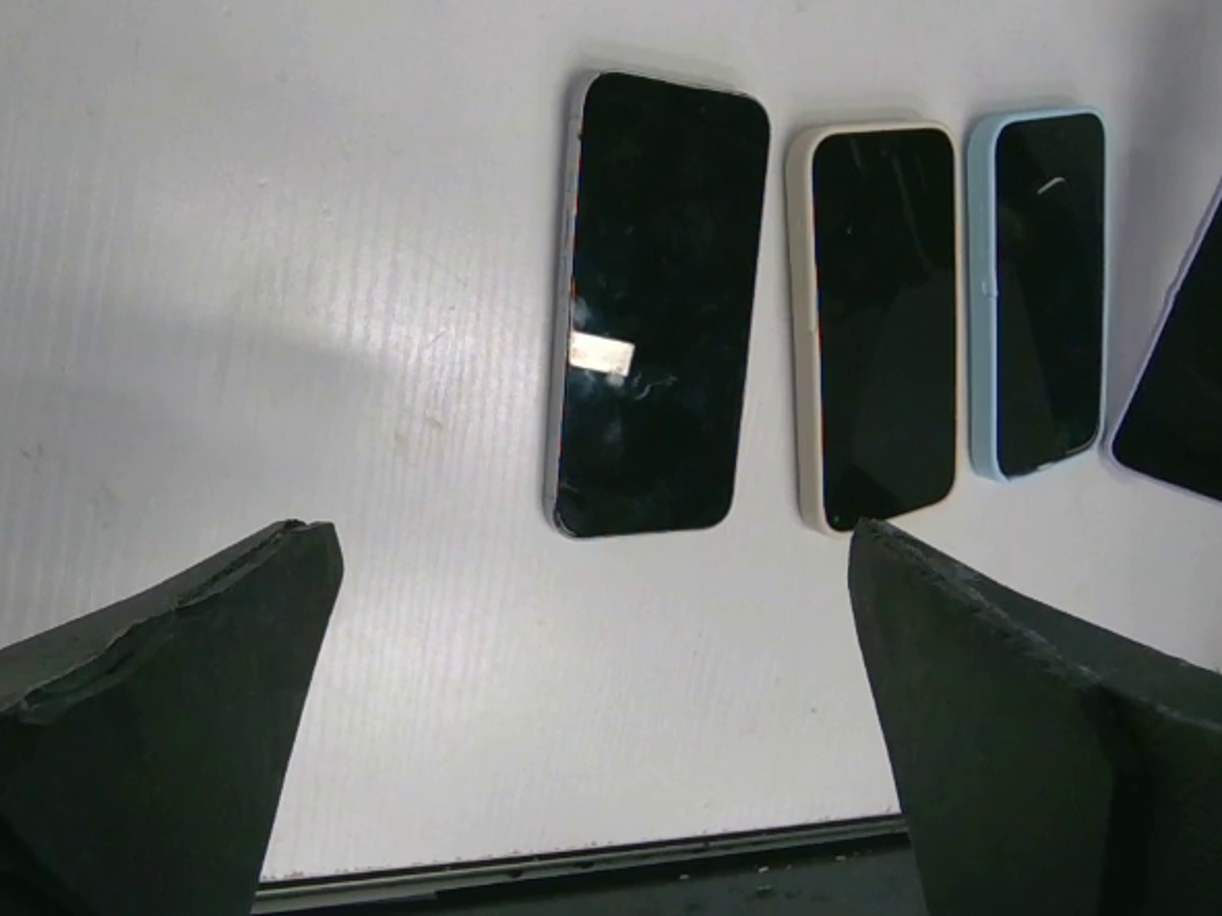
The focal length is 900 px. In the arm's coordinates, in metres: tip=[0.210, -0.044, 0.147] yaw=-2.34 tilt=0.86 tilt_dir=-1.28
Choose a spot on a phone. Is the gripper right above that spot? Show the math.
Phone: at (670, 141)
Spot straight below the gripper: (376, 432)
Offset right in the picture: about 0.093 m
Offset up in the picture: about 0.085 m
Picture right, in the arm's axes = (cos(yaw), sin(yaw)) = (cos(-2.34), sin(-2.34)) = (-0.696, -0.718)
Picture up, in the arm's axes = (-sin(yaw), cos(yaw)) = (0.718, -0.696)
Move = offset right * picture right + offset up * picture up = 0.093 * (-0.696, -0.718) + 0.085 * (0.718, -0.696) = (-0.004, -0.126) m
Goal = tip + move = (0.210, -0.044) + (-0.004, -0.126) = (0.206, -0.170) m
Distance to move = sqrt((-0.004)^2 + (-0.126)^2) = 0.126 m
Lined up (within 0.02 m)? 0.126 >= 0.02, so no
